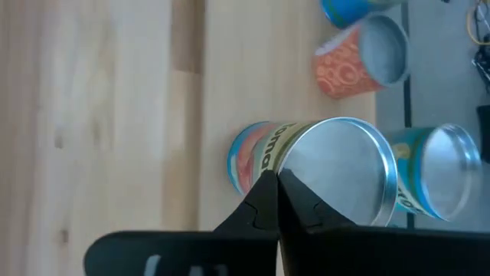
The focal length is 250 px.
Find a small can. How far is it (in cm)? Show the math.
Location: (436, 150)
Edge pixels: (431, 127), (444, 219)
Size in the image = √((444 - 431)² + (219 - 127)²) = 93 px
Actual size ≈ 6.3 cm
Depth = focal length × actual size / size in the image = 250 × 6.3 / 93 = 16.9 cm
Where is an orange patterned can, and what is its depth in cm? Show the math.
Location: (361, 60)
Edge pixels: (351, 27), (372, 90)
Size in the image = √((372 - 351)² + (90 - 27)²) = 66 px
Actual size ≈ 5.7 cm
Depth = focal length × actual size / size in the image = 250 × 5.7 / 66 = 21.6 cm
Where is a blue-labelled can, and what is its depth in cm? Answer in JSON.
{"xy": [338, 14], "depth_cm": 24.5}
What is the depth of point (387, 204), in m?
0.135
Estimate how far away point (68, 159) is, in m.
0.199
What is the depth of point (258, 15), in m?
0.229
